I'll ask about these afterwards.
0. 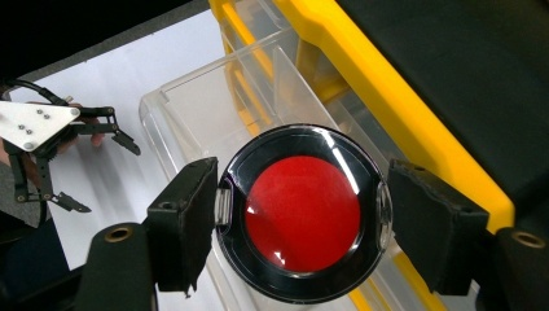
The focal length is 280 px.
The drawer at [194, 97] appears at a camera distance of 0.16 m.
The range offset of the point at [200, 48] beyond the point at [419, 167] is 0.40 m.
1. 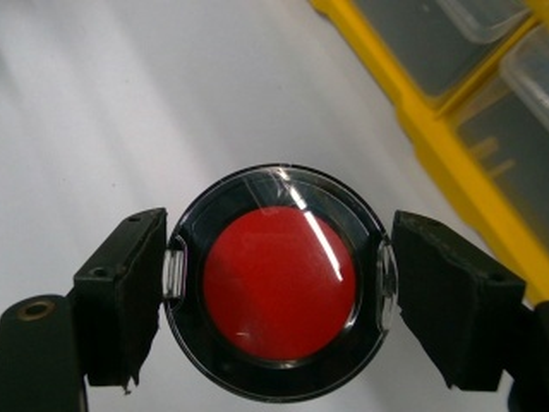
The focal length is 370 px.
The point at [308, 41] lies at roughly 0.26 m from the camera.
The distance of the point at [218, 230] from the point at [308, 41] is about 0.21 m.
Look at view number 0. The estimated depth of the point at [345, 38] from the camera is 0.12 m.
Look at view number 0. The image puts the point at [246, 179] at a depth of 0.08 m.
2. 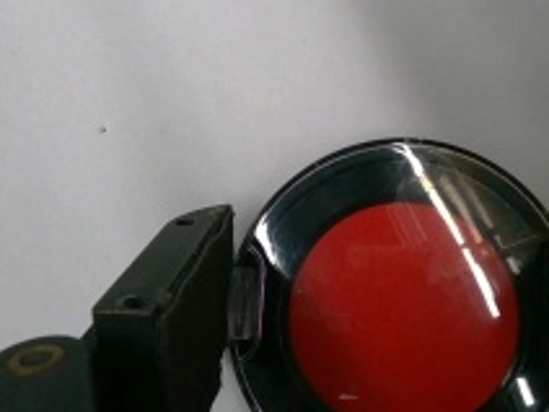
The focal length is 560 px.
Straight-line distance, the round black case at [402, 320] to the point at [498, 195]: 0.02 m.
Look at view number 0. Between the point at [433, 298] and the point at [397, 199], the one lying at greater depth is the point at [433, 298].
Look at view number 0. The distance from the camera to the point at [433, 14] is 0.12 m.
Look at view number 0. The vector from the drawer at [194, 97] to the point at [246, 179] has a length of 0.09 m.
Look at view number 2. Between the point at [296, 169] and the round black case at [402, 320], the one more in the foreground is the round black case at [402, 320].
